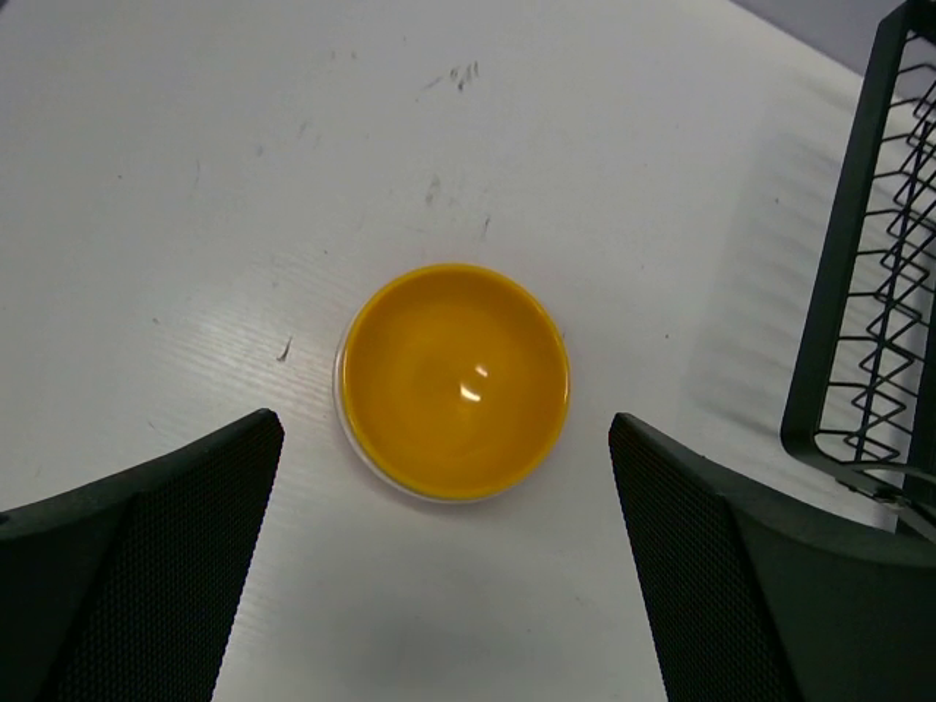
[request] Within the frame, could more equal-width items be lined up side by side to the left of the dish rack at pixel (x=859, y=417) than to its right?
(a) yes (b) no
[reply] a
[request] If you read the photo like a line of Hebrew text, does the dish rack at pixel (x=859, y=417) come after or before the middle?
(a) after (b) before
[reply] b
